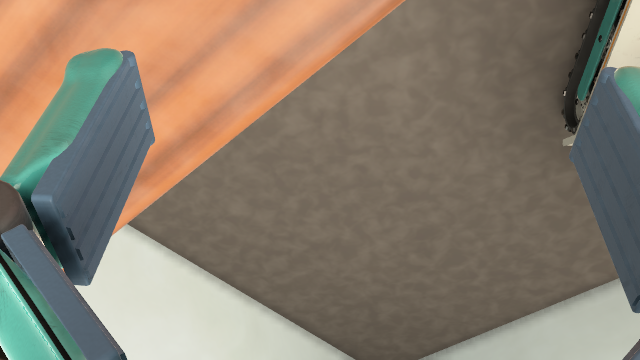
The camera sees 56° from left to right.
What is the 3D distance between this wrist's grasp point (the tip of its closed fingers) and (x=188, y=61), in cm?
23.8

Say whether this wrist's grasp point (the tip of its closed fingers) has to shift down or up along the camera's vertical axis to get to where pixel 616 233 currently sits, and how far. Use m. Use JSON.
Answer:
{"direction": "down", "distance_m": 0.027}

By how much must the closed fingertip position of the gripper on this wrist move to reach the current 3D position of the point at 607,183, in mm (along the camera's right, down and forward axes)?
(47, 18, -16)

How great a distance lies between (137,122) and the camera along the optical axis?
13.2cm

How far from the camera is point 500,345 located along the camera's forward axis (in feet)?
5.88

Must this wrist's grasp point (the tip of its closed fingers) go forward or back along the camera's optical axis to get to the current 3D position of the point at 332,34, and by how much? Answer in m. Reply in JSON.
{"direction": "forward", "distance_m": 0.199}

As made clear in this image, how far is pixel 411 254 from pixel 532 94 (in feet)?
1.85

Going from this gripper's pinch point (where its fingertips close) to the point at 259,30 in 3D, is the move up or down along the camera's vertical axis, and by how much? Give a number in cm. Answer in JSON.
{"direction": "up", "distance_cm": 6.5}

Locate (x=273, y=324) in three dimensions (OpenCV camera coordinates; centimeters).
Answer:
(-13.9, 43.1, 181.4)

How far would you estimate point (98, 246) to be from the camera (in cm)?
11.4

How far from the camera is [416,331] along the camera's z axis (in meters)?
1.88

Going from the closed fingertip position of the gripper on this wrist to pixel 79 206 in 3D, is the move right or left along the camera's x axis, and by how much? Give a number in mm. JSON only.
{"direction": "left", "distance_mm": 51}

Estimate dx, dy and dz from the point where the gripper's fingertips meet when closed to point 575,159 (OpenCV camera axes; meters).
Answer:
(0.048, 0.013, 0.000)

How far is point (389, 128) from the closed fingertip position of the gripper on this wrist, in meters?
1.20

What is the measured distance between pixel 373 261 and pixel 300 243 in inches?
8.14

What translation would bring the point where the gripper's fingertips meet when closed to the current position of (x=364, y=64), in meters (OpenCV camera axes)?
(0.080, -0.213, 1.080)

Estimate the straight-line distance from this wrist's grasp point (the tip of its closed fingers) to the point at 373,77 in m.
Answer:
1.12

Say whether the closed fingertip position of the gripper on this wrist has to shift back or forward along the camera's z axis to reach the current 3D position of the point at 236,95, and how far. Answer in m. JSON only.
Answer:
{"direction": "forward", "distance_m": 0.232}

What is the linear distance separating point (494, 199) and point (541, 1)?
515 millimetres

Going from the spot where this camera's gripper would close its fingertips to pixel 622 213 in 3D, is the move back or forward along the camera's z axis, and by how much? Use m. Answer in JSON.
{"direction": "back", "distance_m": 0.022}
